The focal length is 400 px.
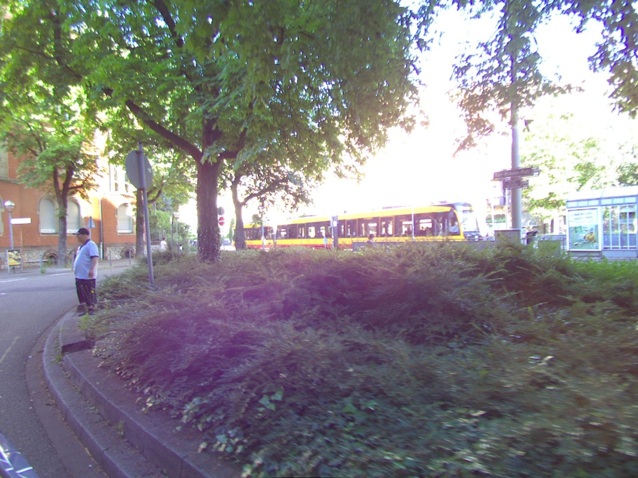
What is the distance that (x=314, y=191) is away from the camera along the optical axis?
72.1 ft

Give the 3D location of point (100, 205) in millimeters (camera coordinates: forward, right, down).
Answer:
(30434, -16976, -2536)

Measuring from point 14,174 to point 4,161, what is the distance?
934 millimetres

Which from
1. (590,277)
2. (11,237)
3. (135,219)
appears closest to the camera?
(590,277)

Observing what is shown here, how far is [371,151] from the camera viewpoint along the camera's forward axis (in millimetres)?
9638

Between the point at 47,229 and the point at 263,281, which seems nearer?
the point at 263,281

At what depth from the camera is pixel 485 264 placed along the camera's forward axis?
19.2 ft

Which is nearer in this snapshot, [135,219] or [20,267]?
[20,267]

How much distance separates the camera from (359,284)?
17.3 feet

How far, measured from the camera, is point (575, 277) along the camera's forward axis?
5.04 metres

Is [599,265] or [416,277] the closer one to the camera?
[416,277]

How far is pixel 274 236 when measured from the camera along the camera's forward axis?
44892 millimetres

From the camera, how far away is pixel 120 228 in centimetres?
3236

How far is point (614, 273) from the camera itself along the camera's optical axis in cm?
556

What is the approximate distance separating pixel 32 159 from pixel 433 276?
969 inches

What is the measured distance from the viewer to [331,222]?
113 feet

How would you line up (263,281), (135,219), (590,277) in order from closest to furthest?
(263,281)
(590,277)
(135,219)

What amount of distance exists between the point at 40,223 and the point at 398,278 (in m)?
28.9

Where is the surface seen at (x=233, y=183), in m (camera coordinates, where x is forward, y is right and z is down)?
(23.04, -4.99, -3.18)

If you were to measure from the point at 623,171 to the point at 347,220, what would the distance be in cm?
2253

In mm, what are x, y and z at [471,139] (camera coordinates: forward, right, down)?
(8016, 3027, -1934)

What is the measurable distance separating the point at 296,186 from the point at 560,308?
51.6ft

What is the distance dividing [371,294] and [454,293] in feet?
4.34
